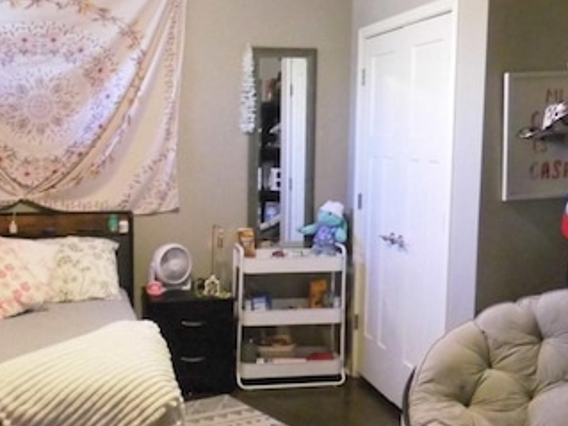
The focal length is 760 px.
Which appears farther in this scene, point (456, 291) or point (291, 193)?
point (291, 193)

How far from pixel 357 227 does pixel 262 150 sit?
712 millimetres

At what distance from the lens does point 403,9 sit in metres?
3.92

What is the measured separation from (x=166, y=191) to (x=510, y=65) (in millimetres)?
1976

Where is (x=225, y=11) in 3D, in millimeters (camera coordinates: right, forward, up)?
(-342, 4344, 1149)

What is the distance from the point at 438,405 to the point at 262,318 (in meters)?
1.65

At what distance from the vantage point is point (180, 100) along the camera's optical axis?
4.32m

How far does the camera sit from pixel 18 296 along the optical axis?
3371 mm

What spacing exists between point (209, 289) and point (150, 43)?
1409mm

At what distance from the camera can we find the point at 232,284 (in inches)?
175

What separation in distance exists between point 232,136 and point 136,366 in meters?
2.12

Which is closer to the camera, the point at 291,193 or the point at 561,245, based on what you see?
the point at 561,245

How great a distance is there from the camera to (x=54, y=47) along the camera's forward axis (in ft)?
13.2

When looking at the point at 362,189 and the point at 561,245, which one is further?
the point at 362,189

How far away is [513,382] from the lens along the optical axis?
2811 mm

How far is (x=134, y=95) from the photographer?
4.17 meters

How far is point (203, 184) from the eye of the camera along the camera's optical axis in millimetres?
4416

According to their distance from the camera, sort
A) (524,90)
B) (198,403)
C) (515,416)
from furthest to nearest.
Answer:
1. (198,403)
2. (524,90)
3. (515,416)

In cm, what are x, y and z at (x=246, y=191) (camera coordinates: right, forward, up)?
(-23, 450, 13)

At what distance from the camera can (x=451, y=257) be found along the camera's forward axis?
3473 mm

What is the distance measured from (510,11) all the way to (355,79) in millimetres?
1379

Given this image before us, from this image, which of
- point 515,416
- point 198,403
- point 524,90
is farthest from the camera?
point 198,403

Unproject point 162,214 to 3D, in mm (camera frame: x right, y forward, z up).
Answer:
(-707, 4349, -10)
